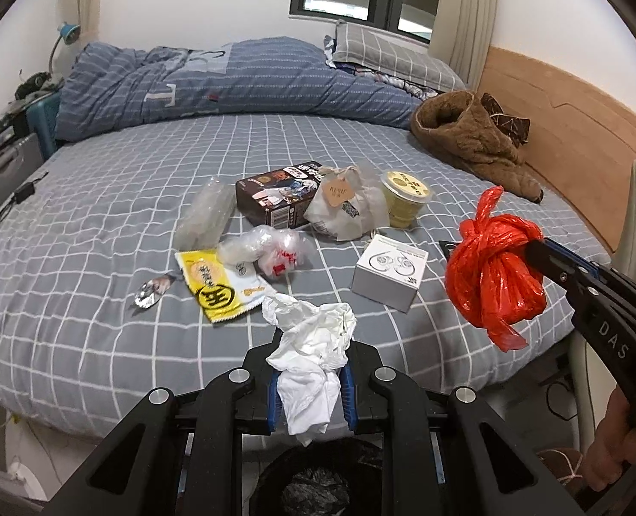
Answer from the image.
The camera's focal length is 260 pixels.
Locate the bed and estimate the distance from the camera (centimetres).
(99, 223), 32.0 centimeters
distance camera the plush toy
I can't find the plush toy in this picture.
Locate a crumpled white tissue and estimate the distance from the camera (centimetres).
(309, 360), 8.6 centimeters
